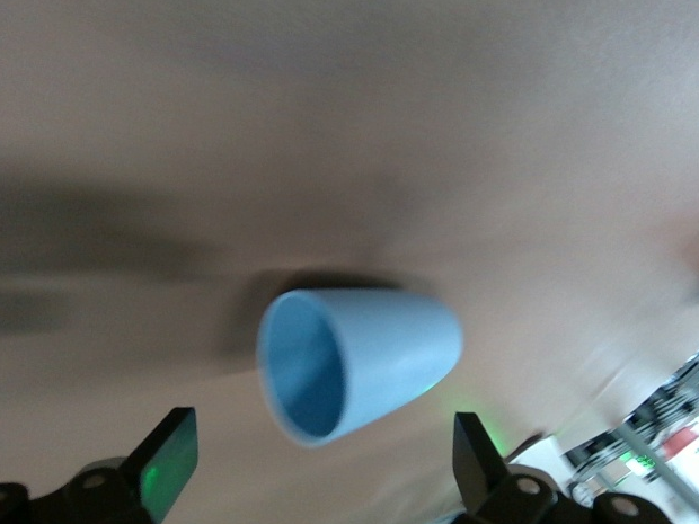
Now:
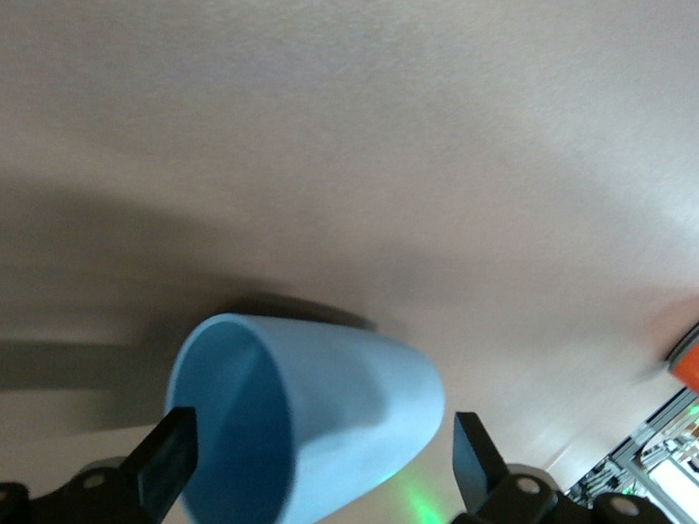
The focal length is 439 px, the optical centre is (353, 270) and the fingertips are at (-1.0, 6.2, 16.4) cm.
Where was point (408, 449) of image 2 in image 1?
[434, 374]
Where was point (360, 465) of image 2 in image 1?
[402, 382]
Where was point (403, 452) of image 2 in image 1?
[434, 374]
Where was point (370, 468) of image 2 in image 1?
[411, 383]
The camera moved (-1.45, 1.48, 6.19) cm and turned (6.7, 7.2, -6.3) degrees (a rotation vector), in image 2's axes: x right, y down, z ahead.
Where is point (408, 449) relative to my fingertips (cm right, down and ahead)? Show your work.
In image 1: (434, 374)
Lens distortion: small
With the camera's turn undone = (434, 374) rotated by (-6.7, -7.2, 6.3) degrees = (365, 434)
Parallax in x = 365 - 408 = -43 px
Pixels from centre = 365 - 353 = 12 px
Depth = (focal length × move right - pixels from centre × move ahead) / parallax = (439 × (-1.45) - 12 × 6.19) / (-43) = (-636.55 - 74.28) / (-43) = -710.83 / (-43) = 16.5 cm
Right of the camera = (x - centre x) × depth / focal length = (408 - 353) × 16.5 / 439 = 2.1 cm
Down from the camera = (y - centre y) × depth / focal length = (449 - 270) × 16.5 / 439 = 6.7 cm
From the fingertips = (right, down, depth) - fingertips = (2.1, 6.7, 16.5) - (-1.0, 6.2, 16.4) = (3.1, 0.5, 0.1) cm
Between the fingers? maybe
